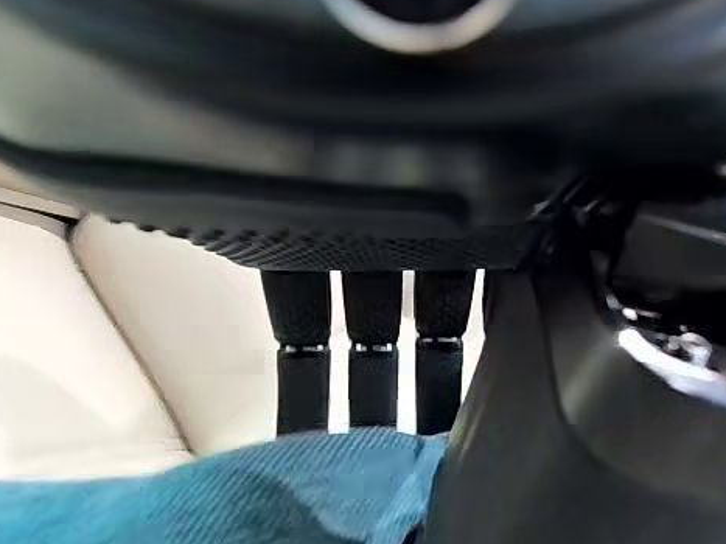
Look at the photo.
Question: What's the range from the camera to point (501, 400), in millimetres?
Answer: roughly 70 mm

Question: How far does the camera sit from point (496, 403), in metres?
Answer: roughly 0.071 m

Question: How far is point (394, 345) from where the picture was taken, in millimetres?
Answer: roughly 153 mm

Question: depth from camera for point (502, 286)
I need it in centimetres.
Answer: roughly 7.7 cm

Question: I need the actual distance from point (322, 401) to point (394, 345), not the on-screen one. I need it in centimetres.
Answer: roughly 2.9 cm

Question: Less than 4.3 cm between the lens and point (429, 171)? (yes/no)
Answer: no

